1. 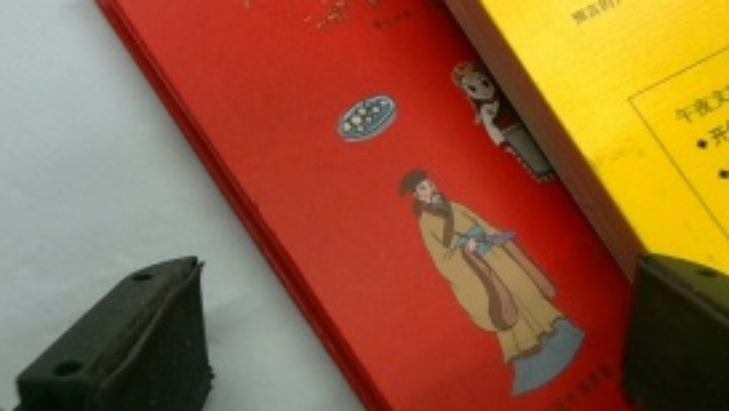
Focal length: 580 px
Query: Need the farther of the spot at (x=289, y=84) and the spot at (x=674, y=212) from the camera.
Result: spot at (x=289, y=84)
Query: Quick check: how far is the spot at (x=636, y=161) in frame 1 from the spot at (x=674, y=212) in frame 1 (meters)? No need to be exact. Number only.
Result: 0.01
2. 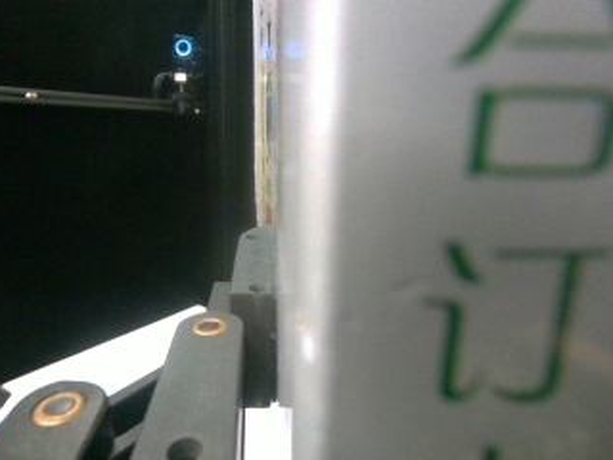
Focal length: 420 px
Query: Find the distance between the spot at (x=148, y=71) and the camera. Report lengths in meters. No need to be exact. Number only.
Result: 1.38
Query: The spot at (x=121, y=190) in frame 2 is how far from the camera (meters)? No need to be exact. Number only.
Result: 1.36
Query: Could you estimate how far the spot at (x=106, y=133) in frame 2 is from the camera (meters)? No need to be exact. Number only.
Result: 1.29
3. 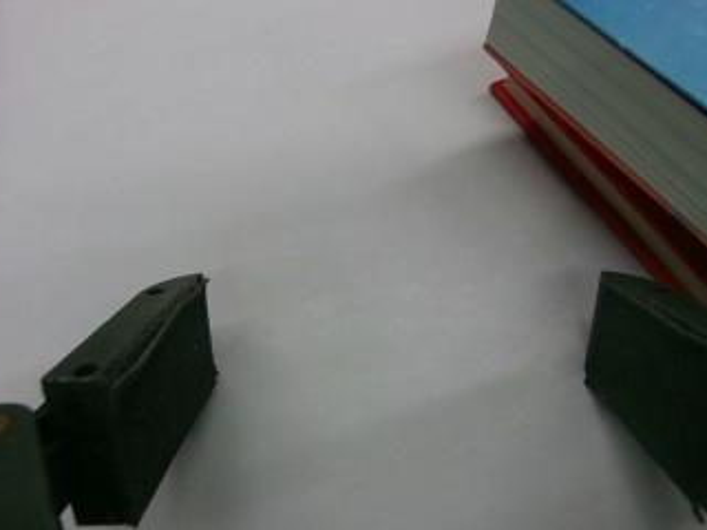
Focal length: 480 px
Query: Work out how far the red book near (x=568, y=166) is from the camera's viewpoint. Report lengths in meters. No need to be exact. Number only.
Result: 0.12
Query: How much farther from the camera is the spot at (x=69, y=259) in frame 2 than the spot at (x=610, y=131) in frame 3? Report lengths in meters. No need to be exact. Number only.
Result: 1.15
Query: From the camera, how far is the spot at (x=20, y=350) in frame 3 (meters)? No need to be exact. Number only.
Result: 0.11
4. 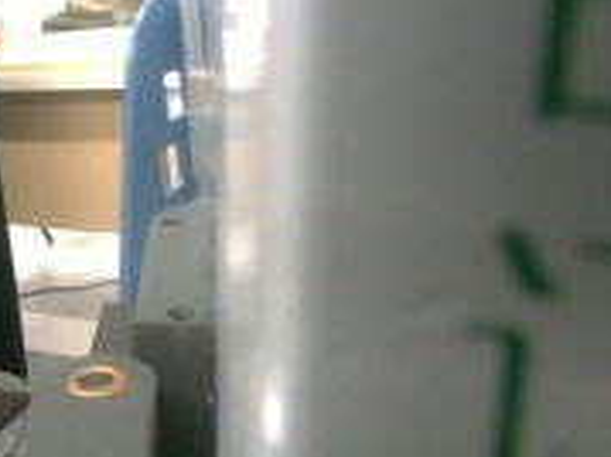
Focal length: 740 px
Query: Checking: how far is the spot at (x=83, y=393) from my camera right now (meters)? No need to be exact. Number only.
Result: 0.08
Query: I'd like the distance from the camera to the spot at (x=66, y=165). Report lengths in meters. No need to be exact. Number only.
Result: 1.65
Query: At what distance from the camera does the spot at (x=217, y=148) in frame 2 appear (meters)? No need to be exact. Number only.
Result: 1.56
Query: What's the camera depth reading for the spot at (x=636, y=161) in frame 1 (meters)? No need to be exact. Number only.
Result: 0.11
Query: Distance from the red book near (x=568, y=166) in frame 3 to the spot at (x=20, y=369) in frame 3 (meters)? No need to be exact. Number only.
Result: 0.14
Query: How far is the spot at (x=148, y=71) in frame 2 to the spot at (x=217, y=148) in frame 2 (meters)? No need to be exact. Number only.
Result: 0.36
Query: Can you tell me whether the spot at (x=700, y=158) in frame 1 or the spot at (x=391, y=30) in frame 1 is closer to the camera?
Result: spot at (x=700, y=158) in frame 1
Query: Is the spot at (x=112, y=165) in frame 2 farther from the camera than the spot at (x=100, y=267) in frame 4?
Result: No.
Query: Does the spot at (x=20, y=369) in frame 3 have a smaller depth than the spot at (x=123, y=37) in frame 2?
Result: Yes.
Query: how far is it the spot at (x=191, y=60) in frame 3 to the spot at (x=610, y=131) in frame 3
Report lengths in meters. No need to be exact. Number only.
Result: 0.13
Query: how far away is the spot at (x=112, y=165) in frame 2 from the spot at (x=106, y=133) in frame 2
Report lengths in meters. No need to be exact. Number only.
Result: 0.11
